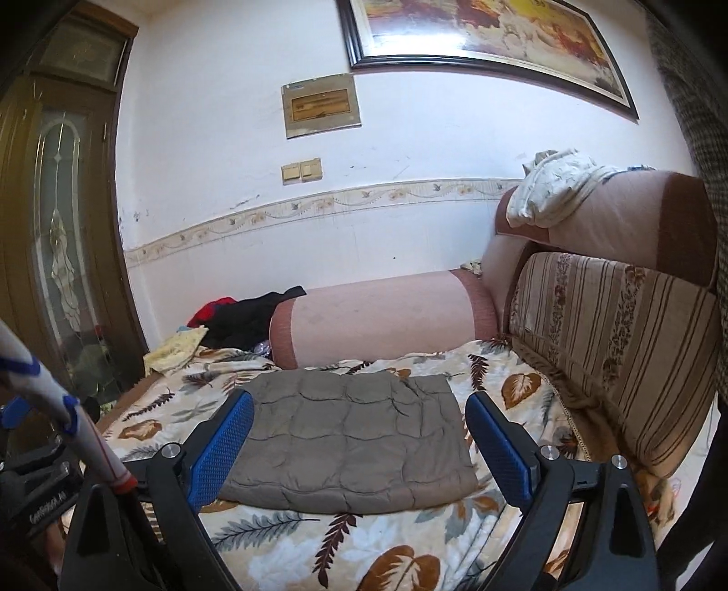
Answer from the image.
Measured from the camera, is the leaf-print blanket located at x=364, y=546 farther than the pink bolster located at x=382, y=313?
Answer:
no
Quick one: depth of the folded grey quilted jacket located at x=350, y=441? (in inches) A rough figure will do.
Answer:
about 17 in
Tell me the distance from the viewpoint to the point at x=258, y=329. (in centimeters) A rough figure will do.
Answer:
about 105 cm
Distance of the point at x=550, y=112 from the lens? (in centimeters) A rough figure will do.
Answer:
about 89 cm
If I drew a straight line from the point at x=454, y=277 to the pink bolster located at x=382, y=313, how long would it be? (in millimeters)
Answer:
about 329 mm
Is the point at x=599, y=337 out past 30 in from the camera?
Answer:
no
